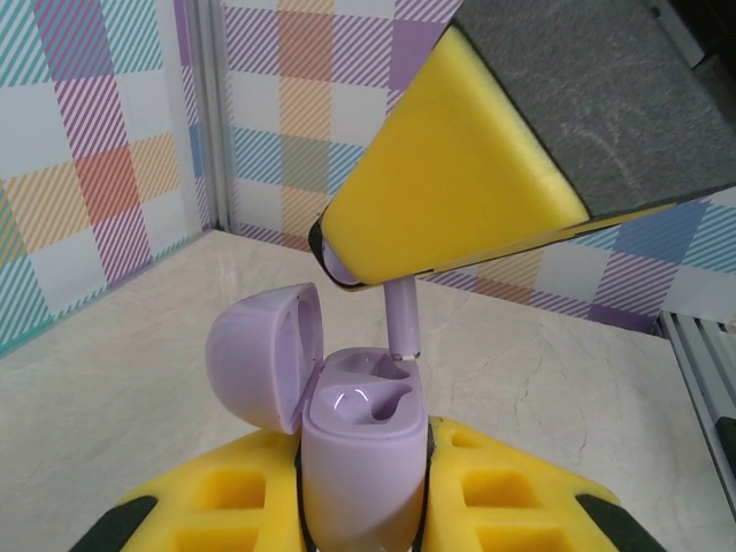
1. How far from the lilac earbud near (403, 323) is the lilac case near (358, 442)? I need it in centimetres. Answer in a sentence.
The vector from the lilac case near (358, 442) to the lilac earbud near (403, 323) has a length of 3.0cm.
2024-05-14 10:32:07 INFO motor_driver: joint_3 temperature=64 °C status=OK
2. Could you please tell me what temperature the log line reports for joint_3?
64 °C
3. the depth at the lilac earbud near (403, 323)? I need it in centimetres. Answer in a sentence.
Along the camera's viewing axis, the lilac earbud near (403, 323) is 8.8cm out.
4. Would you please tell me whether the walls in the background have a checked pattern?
Yes, the walls have a colourful checked pattern.
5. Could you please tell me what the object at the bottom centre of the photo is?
It is an open lilac charging case for earbuds.
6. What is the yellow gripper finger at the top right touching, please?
It is touching a lilac earbud with its stem pointing down.
